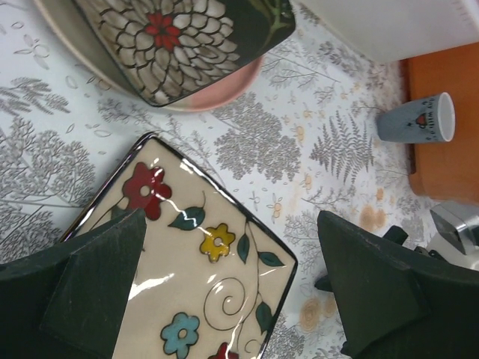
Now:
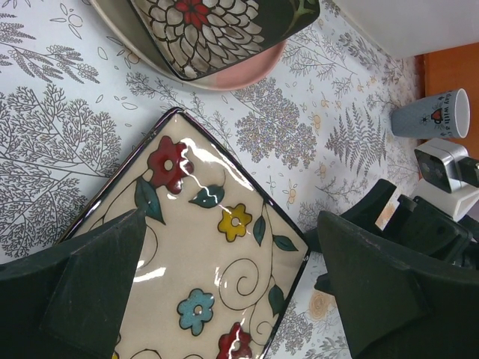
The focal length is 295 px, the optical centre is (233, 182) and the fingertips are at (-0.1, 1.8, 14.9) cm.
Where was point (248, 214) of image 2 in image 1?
[231, 233]
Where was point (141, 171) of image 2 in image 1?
[115, 200]
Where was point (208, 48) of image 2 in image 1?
[180, 71]
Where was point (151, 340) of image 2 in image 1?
out of view
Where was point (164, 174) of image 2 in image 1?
[140, 201]
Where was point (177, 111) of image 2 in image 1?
[151, 136]
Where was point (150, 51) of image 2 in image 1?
[119, 78]
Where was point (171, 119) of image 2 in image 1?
[145, 144]
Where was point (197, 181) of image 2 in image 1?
[174, 205]
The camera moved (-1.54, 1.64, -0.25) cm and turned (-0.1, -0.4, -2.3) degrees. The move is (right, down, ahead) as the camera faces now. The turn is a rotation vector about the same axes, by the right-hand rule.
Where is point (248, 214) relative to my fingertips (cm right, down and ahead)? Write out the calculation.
Same point in image 1: (231, 233)
Lens distortion: small
Corrected for the turn = (231, 233) rotated by (0.1, 0.4, 2.3) degrees = (231, 232)
Parallax in y = 232 − 214 = 18 px
Pixels from centre = 232 − 182 = 50 px
Depth = (focal length × move down − pixels from centre × move ahead) / parallax = (295 × 1.64 − 50 × (-0.25)) / 18 = (483.8 − (-12.5)) / 18 = 496.3 / 18 = 27.6 cm
Right of the camera = (x − centre x) × depth / focal length = (248 − 233) × 27.6 / 295 = 1.4 cm
Down from the camera = (y − centre y) × depth / focal length = (214 − 182) × 27.6 / 295 = 3.0 cm
From the fingertips = (right, down, depth) − fingertips = (1.4, 3.0, 27.6) − (-0.1, 1.8, 14.9) = (1.5, 1.2, 12.7) cm
Between the fingers? no
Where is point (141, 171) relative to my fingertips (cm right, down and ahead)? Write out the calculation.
Same point in image 1: (115, 200)
Lens distortion: small
Corrected for the turn = (115, 200) rotated by (0.1, 0.4, 2.3) degrees = (117, 195)
Parallax in x = 117 − 141 = -24 px
Pixels from centre = 117 − 233 = -116 px
Depth = (focal length × move right − pixels from centre × move ahead) / parallax = (295 × (-1.54) − (-116) × (-0.25)) / (-24) = (-454.3 − 29) / (-24) = -483.3 / (-24) = 20.1 cm
Right of the camera = (x − centre x) × depth / focal length = (141 − 233) × 20.1 / 295 = -6.3 cm
Down from the camera = (y − centre y) × depth / focal length = (171 − 182) × 20.1 / 295 = -0.7 cm
From the fingertips = (right, down, depth) − fingertips = (-6.3, -0.7, 20.1) − (-0.1, 1.8, 14.9) = (-6.2, -2.5, 5.2) cm
Between the fingers? no
